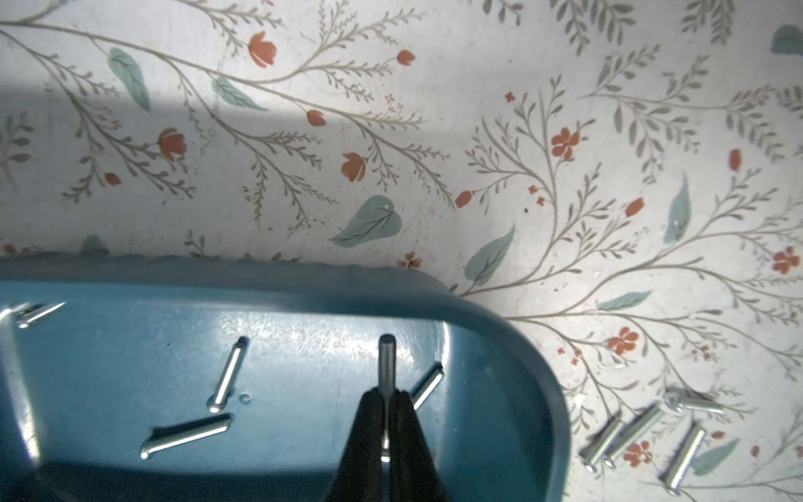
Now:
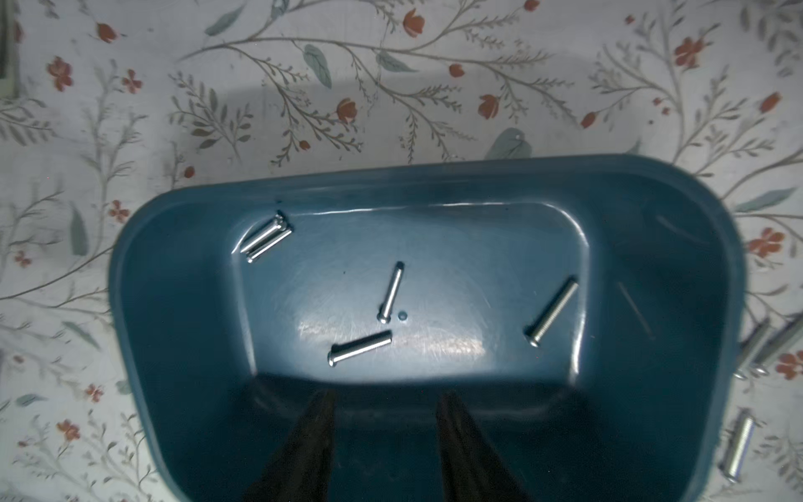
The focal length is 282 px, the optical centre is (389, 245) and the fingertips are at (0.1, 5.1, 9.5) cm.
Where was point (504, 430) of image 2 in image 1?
out of view
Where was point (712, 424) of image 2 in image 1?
out of view
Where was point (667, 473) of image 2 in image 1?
out of view
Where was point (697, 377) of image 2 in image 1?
out of view
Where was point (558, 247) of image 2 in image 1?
[423, 336]
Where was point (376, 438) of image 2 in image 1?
out of view
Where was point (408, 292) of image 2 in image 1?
[252, 372]
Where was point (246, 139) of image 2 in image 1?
[23, 159]
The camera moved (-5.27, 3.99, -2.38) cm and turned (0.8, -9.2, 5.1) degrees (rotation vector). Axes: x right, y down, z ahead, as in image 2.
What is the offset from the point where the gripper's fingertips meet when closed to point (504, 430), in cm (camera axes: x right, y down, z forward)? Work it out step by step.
Same point in image 1: out of view, so can't triangulate
Depth ≈ 17.8 cm
Right of the camera ≈ 7.3 cm
Down from the camera ≈ 10.9 cm
Offset = (right, down, depth) − fingertips = (7.3, 10.9, 17.8) − (0.1, 5.1, 9.5) = (7.2, 5.8, 8.3) cm
Between the fingers? no
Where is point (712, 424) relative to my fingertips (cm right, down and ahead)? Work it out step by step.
Same point in image 1: out of view, so can't triangulate
Depth ≈ 11.1 cm
Right of the camera ≈ 12.8 cm
Down from the camera ≈ 6.6 cm
Offset = (right, down, depth) − fingertips = (12.8, 6.6, 11.1) − (0.1, 5.1, 9.5) = (12.7, 1.5, 1.6) cm
Between the fingers? no
